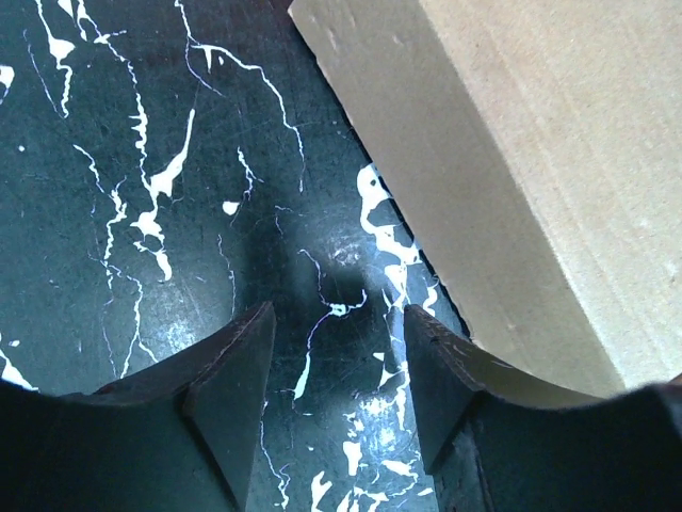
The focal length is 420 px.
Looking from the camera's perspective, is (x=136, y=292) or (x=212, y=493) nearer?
(x=212, y=493)

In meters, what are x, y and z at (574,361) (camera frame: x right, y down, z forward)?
(0.075, 0.033, 0.133)

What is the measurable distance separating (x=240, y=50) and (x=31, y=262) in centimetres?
11.1

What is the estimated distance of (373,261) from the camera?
6.60 inches

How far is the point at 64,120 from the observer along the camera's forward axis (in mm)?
150

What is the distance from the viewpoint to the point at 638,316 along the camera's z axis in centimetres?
12.6

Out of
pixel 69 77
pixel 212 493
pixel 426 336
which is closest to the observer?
pixel 212 493

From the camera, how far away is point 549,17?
4.71 inches

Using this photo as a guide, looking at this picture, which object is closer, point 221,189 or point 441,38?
point 441,38

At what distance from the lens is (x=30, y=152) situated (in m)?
0.15

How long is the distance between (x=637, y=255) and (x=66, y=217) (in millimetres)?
194

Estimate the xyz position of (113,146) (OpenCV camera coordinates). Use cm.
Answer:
(-8.5, -4.2, 15.3)

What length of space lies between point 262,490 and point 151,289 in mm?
90

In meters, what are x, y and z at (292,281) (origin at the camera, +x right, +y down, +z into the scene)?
(-0.020, 0.008, 0.163)

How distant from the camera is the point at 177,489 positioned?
70mm

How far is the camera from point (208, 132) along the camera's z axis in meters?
0.16

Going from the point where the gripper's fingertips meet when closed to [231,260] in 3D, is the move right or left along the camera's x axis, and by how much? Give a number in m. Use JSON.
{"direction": "left", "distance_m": 0.041}

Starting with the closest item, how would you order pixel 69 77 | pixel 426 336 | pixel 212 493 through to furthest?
1. pixel 212 493
2. pixel 426 336
3. pixel 69 77

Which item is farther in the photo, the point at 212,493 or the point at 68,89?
the point at 68,89

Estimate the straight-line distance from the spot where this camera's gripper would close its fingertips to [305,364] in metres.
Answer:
0.03

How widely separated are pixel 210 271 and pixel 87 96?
0.256 feet

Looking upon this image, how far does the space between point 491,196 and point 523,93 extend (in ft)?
0.10

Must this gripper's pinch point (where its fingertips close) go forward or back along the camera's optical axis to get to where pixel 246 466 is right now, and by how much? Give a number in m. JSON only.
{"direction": "back", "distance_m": 0.038}

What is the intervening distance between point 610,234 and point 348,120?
10.0 cm

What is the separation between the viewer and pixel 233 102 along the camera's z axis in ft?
0.52

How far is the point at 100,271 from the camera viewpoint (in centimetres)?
15.4

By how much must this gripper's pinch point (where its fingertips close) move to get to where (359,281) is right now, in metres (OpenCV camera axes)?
(0.009, -0.011, 0.018)
